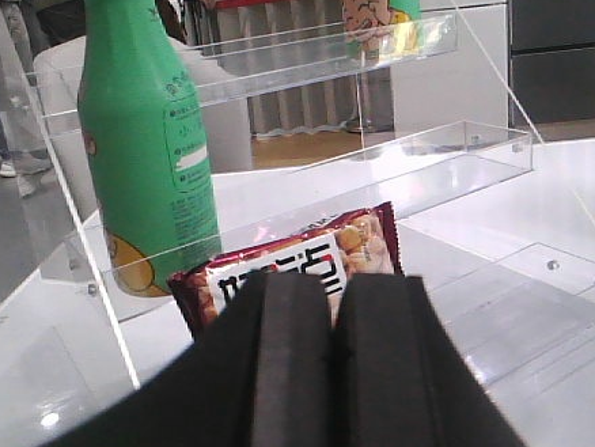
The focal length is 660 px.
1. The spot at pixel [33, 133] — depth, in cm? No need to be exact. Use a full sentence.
By my estimate, the spot at pixel [33, 133] is 40 cm from the camera.
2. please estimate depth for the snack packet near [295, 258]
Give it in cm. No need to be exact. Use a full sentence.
The snack packet near [295, 258] lies at roughly 37 cm from the camera.
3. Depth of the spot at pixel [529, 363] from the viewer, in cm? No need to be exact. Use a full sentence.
The spot at pixel [529, 363] lies at roughly 45 cm from the camera.
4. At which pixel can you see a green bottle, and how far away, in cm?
[143, 132], 36 cm
